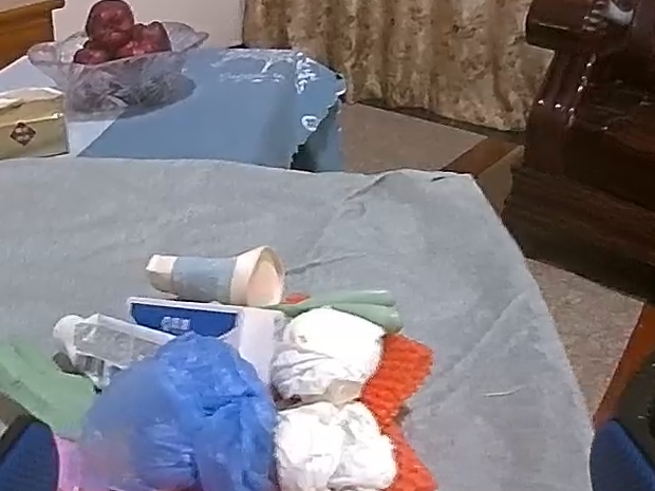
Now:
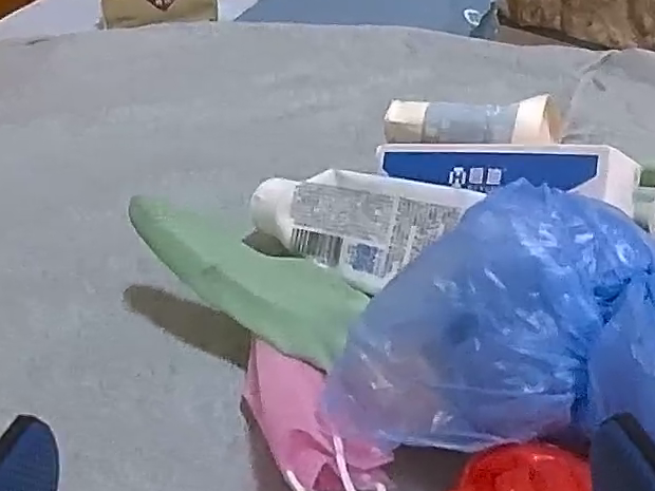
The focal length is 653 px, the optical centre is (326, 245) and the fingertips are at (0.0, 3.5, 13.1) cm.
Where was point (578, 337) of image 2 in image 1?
[191, 435]
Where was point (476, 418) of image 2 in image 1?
[143, 478]
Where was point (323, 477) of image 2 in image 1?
out of view
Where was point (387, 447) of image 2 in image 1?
out of view
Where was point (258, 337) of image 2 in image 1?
[46, 424]
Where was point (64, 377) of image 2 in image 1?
out of view
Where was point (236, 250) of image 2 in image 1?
[39, 367]
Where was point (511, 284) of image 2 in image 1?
[153, 403]
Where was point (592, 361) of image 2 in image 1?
[196, 450]
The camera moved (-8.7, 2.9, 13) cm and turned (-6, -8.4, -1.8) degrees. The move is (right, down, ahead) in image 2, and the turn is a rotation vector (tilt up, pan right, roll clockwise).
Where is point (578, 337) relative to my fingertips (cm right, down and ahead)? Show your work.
Match in image 1: (191, 435)
Lens distortion: too large to triangulate
Depth by eye: about 16.1 cm
Right of the camera: about 6.6 cm
Down from the camera: about 2.4 cm
Offset = (right, down, depth) - fingertips = (6.6, 2.4, 16.1) - (0.0, 3.5, 13.1) = (6.6, -1.1, 3.0) cm
Between the fingers? no
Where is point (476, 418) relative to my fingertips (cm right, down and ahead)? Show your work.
Match in image 1: (143, 478)
Lens distortion: too large to triangulate
Depth by eye: about 16.4 cm
Right of the camera: about 3.9 cm
Down from the camera: about 4.5 cm
Offset = (right, down, depth) - fingertips = (3.9, 4.5, 16.4) - (0.0, 3.5, 13.1) = (3.9, 1.0, 3.3) cm
Between the fingers? no
